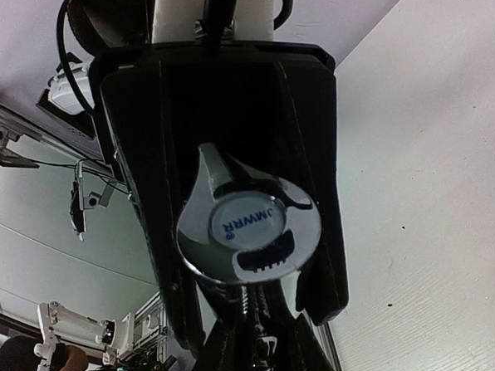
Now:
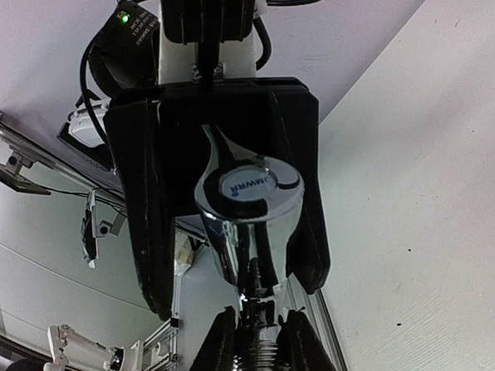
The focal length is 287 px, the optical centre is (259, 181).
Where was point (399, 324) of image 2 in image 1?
[390, 305]
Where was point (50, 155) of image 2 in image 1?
[36, 127]
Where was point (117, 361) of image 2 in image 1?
[109, 334]
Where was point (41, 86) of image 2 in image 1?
[25, 57]
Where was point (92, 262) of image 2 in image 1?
[80, 235]
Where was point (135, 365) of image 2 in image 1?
[127, 338]
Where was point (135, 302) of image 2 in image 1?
[127, 273]
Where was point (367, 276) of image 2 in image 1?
[358, 253]
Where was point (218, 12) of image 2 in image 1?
moved
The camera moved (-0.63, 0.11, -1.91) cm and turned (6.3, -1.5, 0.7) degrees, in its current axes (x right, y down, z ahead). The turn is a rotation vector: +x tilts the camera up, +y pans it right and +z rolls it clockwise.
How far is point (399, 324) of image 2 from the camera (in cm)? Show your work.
Match in image 1: (390, 305)
Lens distortion: too large to triangulate
Estimated depth: about 29.0 cm
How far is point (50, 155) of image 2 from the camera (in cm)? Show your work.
Match in image 1: (36, 127)
Lens distortion: too large to triangulate
Estimated depth: about 60.9 cm
